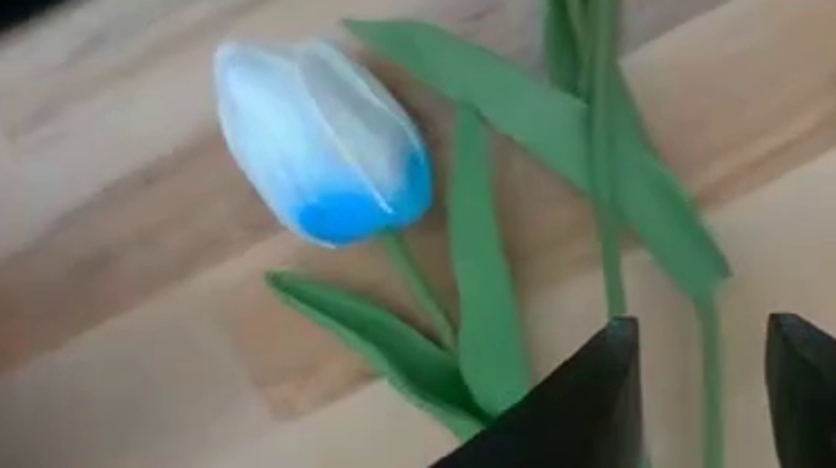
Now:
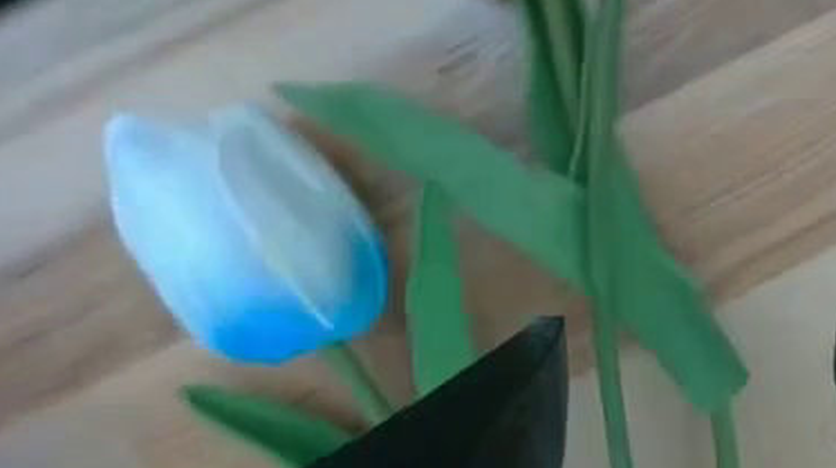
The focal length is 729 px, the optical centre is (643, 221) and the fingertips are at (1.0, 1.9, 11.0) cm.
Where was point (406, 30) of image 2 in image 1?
out of view
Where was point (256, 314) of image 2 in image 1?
[336, 202]
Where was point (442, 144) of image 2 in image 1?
[478, 72]
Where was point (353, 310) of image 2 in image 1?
[408, 196]
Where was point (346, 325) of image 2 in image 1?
[403, 211]
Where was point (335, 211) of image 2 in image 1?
[393, 123]
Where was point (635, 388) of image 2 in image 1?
[632, 276]
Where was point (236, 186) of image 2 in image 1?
[317, 98]
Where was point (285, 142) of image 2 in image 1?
[353, 70]
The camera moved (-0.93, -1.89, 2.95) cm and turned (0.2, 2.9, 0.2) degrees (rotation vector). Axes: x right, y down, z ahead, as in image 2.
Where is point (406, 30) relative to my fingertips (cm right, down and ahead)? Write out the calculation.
In image 1: out of view, so can't triangulate
Estimated depth ≈ 14.1 cm
Right of the camera = (x - centre x) × depth / focal length = (406 - 643) × 14.1 / 729 = -4.6 cm
Down from the camera = (y - centre y) × depth / focal length = (30 - 221) × 14.1 / 729 = -3.7 cm
Offset = (right, down, depth) - fingertips = (-4.6, -3.7, 14.1) - (1.0, 1.9, 11.0) = (-5.6, -5.6, 3.1) cm
Between the fingers? no
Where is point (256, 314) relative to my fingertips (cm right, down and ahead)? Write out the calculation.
In image 1: (336, 202)
Lens distortion: small
Without the rotation = (336, 202) rotated by (-0.2, -2.9, -0.2) degrees = (292, 205)
Shift in y = 205 - 314 = -109 px
Pixels from centre = 205 - 221 = -16 px
Depth = (focal length × move down - pixels from centre × move ahead) / shift = (729 × (-1.89) - (-16) × 2.95) / (-109) = (-1377.81 - (-47.2)) / (-109) = -1330.61 / (-109) = 12.2 cm
Right of the camera = (x - centre x) × depth / focal length = (256 - 643) × 12.2 / 729 = -6.5 cm
Down from the camera = (y - centre y) × depth / focal length = (314 - 221) × 12.2 / 729 = 1.6 cm
Offset = (right, down, depth) - fingertips = (-6.5, 1.6, 12.2) - (1.0, 1.9, 11.0) = (-7.5, -0.3, 1.2) cm
Between the fingers? no
